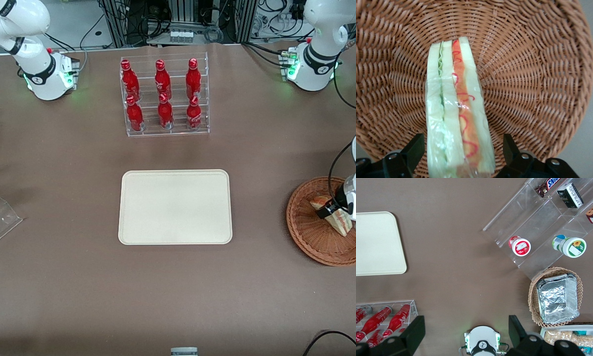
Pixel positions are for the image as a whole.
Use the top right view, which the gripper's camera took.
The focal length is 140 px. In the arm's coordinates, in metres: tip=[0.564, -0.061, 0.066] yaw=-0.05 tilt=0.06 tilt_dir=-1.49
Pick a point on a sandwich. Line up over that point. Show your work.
Sandwich: at (455, 111)
Where the gripper would land: (466, 117)
Error right in the picture ≈ -0.004 m
Error up in the picture ≈ 0.044 m
Picture right, in the arm's axes = (cos(yaw), sin(yaw)) = (cos(-0.05), sin(-0.05)) = (0.999, -0.050)
Picture up, in the arm's axes = (-sin(yaw), cos(yaw)) = (0.050, 0.999)
Move = error right × picture right + error up × picture up = -0.004 × (0.999, -0.050) + 0.044 × (0.050, 0.999) = (-0.002, 0.044) m
Target = tip + move = (0.564, -0.061) + (-0.002, 0.044) = (0.562, -0.017) m
Distance to move = √((-0.002)² + 0.044²) = 0.044 m
Lined up before the move (within 0.02 m)? 0.044 ≥ 0.02, so no
